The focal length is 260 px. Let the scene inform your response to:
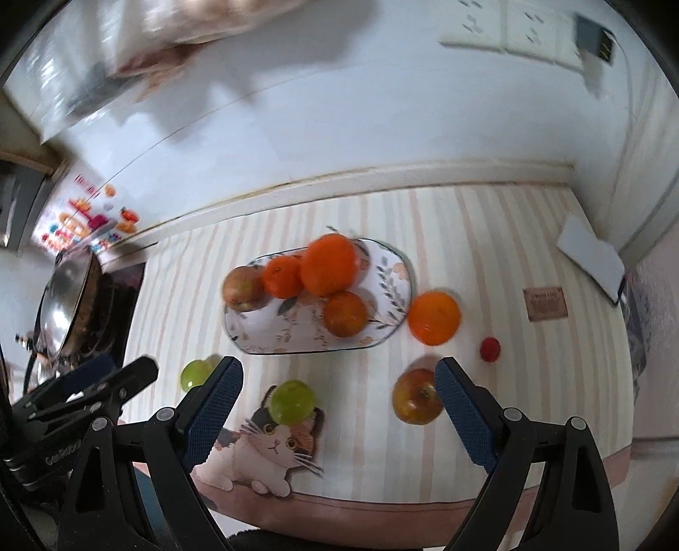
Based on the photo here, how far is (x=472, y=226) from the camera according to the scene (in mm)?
370

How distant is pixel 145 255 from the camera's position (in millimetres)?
584

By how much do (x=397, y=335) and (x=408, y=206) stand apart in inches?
8.61

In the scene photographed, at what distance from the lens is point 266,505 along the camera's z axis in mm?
270

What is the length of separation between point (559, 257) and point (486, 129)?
0.764ft

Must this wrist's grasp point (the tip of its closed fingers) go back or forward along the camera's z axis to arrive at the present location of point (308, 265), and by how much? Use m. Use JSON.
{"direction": "forward", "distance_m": 0.194}

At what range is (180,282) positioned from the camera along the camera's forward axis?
0.49m

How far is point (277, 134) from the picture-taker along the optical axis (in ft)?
1.16

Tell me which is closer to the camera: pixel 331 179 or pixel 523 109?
pixel 523 109

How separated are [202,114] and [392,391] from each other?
48.3cm

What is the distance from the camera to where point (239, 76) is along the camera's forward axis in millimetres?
250

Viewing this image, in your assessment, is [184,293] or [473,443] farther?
[184,293]

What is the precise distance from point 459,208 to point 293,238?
0.29 metres

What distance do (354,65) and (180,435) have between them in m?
0.38

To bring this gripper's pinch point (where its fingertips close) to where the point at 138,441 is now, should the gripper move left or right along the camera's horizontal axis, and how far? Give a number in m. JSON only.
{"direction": "left", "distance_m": 0.065}

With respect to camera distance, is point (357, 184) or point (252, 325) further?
point (357, 184)

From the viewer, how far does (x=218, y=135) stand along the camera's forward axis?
0.34m

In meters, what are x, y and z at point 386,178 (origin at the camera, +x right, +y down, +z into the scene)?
(0.084, -0.189, 0.421)

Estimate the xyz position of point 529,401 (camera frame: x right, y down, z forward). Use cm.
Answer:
(24.6, 14.5, 24.7)

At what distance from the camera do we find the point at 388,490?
0.25 meters

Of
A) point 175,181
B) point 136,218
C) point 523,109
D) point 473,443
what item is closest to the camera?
point 473,443

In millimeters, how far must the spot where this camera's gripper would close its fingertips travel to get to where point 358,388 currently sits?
213

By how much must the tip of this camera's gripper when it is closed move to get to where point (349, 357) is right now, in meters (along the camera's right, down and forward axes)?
(0.015, 0.056, 0.210)

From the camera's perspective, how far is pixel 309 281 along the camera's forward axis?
32.6cm

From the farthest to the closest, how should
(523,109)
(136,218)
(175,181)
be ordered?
(136,218), (175,181), (523,109)

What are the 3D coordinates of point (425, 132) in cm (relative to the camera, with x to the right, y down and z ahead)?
(13.5, -24.0, 33.6)

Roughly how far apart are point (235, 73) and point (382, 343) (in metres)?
0.42
